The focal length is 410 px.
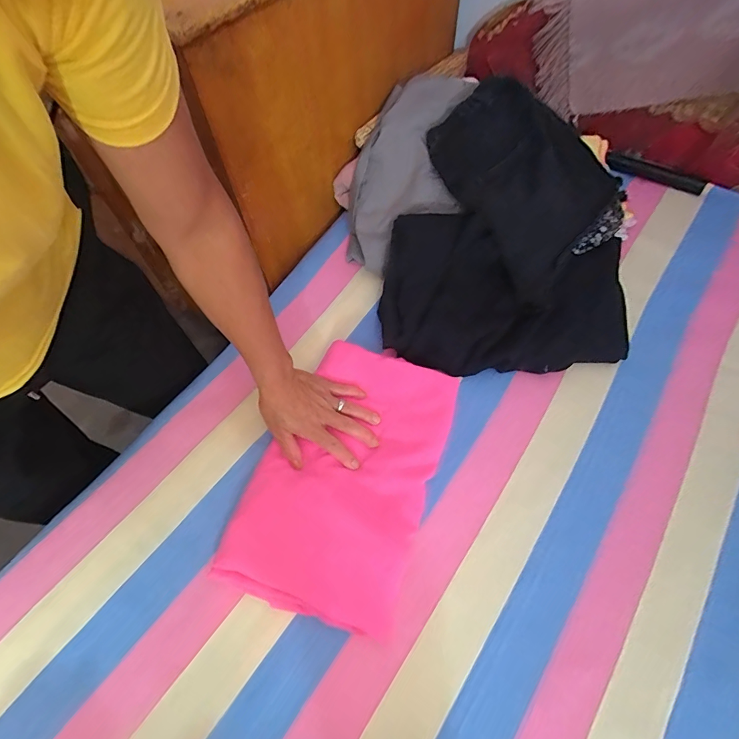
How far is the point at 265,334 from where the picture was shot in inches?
16.95

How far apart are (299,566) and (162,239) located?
339 mm

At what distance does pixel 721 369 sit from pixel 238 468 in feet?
2.044

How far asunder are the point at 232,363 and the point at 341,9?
0.461m

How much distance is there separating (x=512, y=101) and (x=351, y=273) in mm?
341

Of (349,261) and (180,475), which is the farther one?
(349,261)

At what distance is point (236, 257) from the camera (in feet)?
1.220

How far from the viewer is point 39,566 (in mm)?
435

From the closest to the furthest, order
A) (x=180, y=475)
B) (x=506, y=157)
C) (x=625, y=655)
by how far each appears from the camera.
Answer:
(x=625, y=655), (x=180, y=475), (x=506, y=157)

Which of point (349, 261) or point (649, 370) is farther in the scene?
point (349, 261)

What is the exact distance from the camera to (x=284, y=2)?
43.8 cm

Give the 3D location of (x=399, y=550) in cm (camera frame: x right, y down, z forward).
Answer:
(3.2, 19.3, 43.2)

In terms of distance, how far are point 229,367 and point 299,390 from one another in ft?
0.388

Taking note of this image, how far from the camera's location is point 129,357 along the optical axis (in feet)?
1.645

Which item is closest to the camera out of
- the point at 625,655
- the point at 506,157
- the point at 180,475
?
the point at 625,655

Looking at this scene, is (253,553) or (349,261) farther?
(349,261)

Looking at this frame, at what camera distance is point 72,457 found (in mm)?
515

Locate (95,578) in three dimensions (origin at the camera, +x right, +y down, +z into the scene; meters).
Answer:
(-0.297, 0.227, 0.440)

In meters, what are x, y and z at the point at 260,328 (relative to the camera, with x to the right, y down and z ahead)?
(-0.113, -0.043, 0.424)

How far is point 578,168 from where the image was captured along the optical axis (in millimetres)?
600

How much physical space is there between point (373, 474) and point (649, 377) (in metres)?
0.370

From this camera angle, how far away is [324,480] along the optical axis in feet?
1.539

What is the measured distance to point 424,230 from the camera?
557 millimetres
